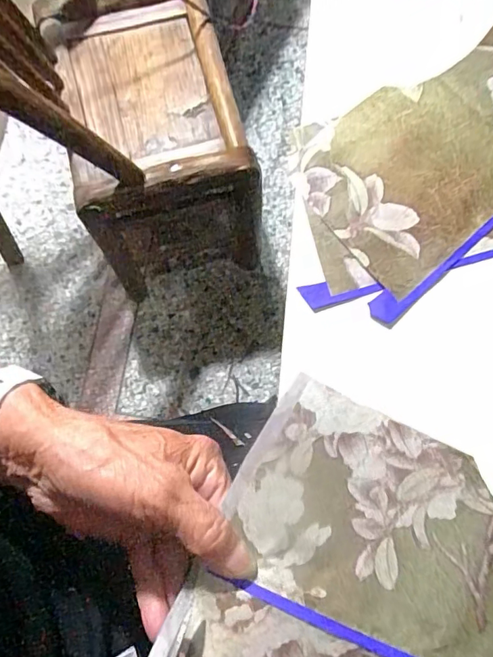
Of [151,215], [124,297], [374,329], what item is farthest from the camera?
[124,297]

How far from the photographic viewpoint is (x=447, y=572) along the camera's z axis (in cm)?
22.4

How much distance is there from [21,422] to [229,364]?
718mm

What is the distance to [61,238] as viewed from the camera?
1.04m

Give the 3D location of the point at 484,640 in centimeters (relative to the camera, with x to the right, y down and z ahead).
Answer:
(11.7, 15.4, 21.2)

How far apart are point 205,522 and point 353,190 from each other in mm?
205

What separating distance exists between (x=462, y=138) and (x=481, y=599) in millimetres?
262

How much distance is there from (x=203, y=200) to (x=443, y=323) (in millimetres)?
550

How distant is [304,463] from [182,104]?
0.66m

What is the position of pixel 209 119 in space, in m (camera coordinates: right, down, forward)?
(-0.050, -0.292, 0.759)

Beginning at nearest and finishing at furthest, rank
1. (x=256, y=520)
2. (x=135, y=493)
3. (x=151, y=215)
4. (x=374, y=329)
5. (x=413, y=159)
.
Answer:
(x=135, y=493)
(x=256, y=520)
(x=374, y=329)
(x=413, y=159)
(x=151, y=215)

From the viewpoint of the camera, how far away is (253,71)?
3.695ft

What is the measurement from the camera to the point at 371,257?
0.28 m

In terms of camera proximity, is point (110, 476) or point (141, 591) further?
point (141, 591)

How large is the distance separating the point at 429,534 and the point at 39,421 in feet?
0.67

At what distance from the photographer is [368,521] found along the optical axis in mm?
238

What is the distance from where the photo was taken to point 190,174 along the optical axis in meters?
0.71

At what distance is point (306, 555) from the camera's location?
0.767 feet

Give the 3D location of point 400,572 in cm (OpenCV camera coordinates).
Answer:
(7.9, 12.5, 22.7)

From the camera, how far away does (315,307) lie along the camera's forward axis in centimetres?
27.6

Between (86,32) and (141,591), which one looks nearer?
(141,591)

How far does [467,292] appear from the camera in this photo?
277mm

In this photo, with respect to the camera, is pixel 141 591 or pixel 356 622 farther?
pixel 141 591
